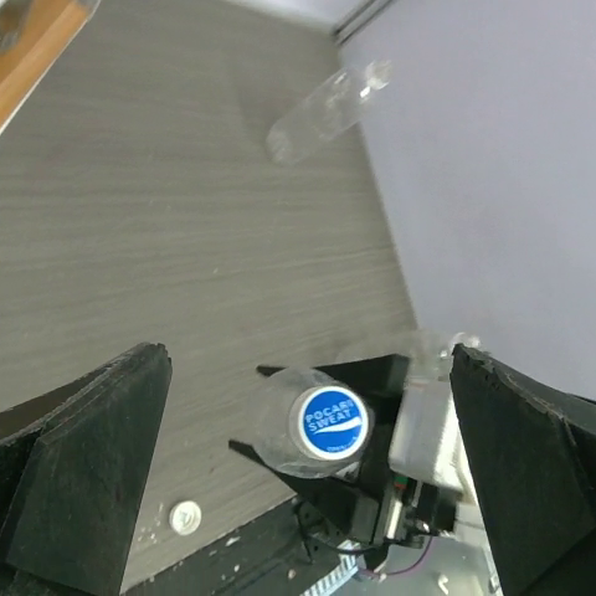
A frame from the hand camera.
Operator: distance camera the bottle at (337, 104)
Answer in millimetres.
Robot: Approximately 610 mm
Operator: Is the small round white plastic cap at (185, 515)'s width under 50 mm?
Robot: Yep
Operator: distance camera the small round white plastic cap at (185, 515)
Answer in millimetres.
Robot: Approximately 494 mm
Operator: What's the physical length of the bottle at (337, 104) (millimetres)?
Robot: Approximately 206 mm
Operator: Is the blue-topped round plastic cap at (334, 416) small enough across to fit a 60 mm opening?
Robot: Yep
